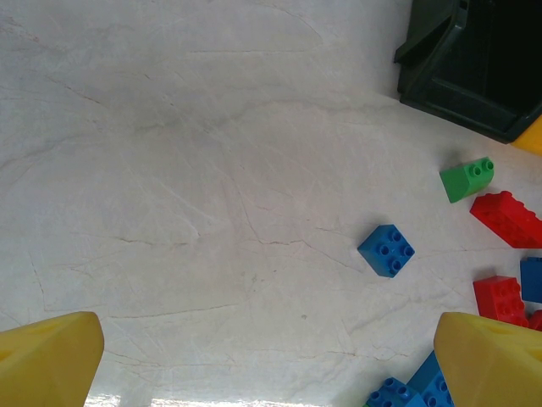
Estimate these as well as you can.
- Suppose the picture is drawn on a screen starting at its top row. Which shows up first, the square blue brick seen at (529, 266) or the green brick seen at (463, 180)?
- The green brick
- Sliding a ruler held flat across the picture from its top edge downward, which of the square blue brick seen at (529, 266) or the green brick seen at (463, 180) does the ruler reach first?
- The green brick
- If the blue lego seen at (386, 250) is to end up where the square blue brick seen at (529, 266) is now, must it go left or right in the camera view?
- Right
